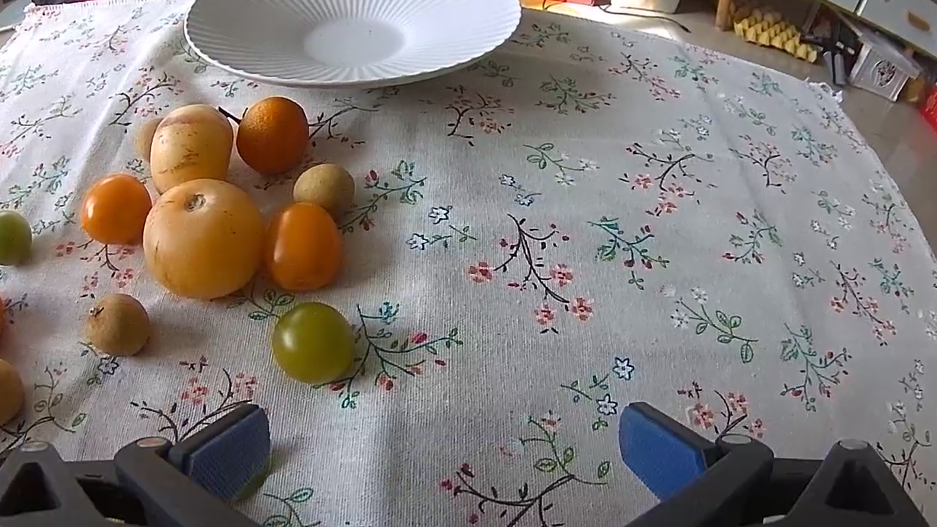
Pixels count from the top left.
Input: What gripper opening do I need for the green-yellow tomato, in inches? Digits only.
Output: 1.2
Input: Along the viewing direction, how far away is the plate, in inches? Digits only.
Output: 13.6
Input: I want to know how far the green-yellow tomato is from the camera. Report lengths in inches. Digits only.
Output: 7.1
